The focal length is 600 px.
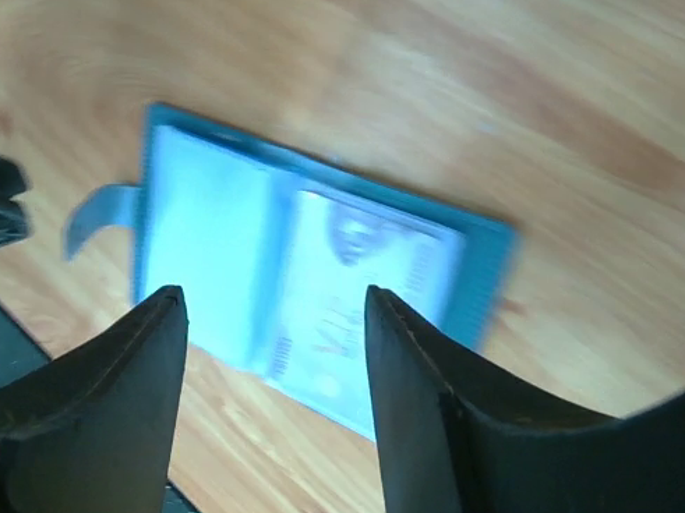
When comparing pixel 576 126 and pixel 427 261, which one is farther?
pixel 427 261

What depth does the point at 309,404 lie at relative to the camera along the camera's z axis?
246 millimetres

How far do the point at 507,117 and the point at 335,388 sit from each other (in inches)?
4.68

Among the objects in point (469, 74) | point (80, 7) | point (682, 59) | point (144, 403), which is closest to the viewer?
point (144, 403)

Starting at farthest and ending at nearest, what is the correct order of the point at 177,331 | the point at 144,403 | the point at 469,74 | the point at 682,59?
1. the point at 469,74
2. the point at 682,59
3. the point at 177,331
4. the point at 144,403

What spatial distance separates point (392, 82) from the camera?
0.655 feet

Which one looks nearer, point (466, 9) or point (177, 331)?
point (177, 331)

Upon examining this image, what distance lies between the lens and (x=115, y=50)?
248 millimetres

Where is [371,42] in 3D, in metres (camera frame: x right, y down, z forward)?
(0.009, -0.071, 0.198)

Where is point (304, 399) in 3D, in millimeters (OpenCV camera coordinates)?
(-16, 58, 246)

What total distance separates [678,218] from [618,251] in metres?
0.018

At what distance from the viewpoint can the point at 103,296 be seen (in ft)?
0.994

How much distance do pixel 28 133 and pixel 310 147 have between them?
0.548 ft

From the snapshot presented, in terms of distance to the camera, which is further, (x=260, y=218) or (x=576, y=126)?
(x=260, y=218)

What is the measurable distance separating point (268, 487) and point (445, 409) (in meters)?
0.236

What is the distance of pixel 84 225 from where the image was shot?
0.860 ft

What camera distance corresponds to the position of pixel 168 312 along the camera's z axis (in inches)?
4.77

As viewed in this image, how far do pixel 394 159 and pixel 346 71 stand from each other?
0.113 ft

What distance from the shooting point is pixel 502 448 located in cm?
5.8

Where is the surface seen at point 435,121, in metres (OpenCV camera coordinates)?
(0.030, -0.044, 0.198)

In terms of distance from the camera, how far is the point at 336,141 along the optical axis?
0.707 feet

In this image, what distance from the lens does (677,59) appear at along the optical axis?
165 mm

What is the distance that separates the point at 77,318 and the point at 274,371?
0.139m
